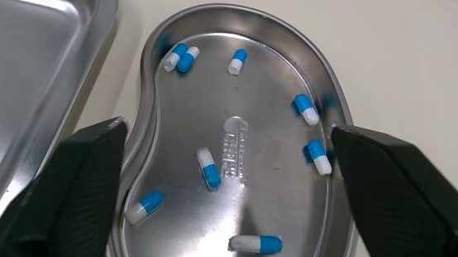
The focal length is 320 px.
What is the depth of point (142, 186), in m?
0.152
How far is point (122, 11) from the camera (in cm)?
21.8
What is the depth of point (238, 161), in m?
0.173
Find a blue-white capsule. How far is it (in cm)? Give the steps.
Pixel: (152, 201)
Endpoints: (127, 219), (162, 195)
Apparent size = sqrt((162 - 127)^2 + (219 - 195)^2) = 42 px
Actual size ≈ 1.9 cm
Depth = focal length * actual size / apparent size = 320 * 1.9 / 42 = 14.5 cm
